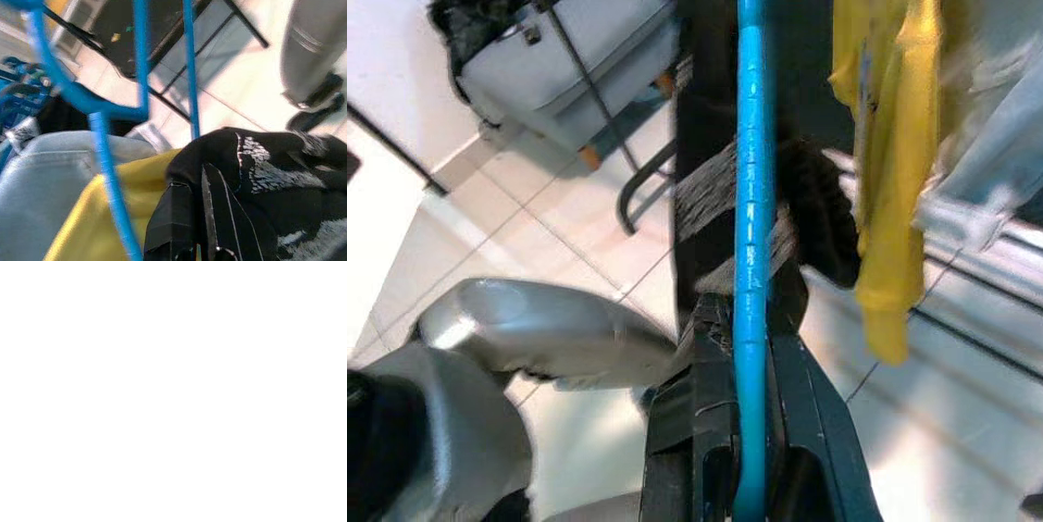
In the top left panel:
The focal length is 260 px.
How much is the distance from the black garment at (297, 188) to the surface at (290, 231)?
[1] 2.2 cm [2] 3.3 cm
[1] 2.2 cm
Between the surface at (290, 32) and the black garment at (297, 188), which is further from where the shot was taken?
[1] the surface at (290, 32) [2] the black garment at (297, 188)
[1] the surface at (290, 32)
Does the surface at (114, 46) appear deeper in the image than the surface at (290, 231)?
[1] Yes [2] No
[1] Yes
From where this photo was taken, how far away is the surface at (229, 83)?
[1] 595.6 cm [2] 99.4 cm [3] 327.9 cm [4] 180.5 cm
[2] 99.4 cm
